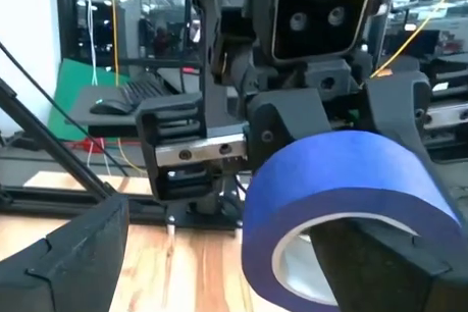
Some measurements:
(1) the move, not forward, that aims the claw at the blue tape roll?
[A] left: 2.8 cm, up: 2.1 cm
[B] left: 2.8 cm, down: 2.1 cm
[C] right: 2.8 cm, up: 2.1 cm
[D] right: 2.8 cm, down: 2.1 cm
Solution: [C] right: 2.8 cm, up: 2.1 cm
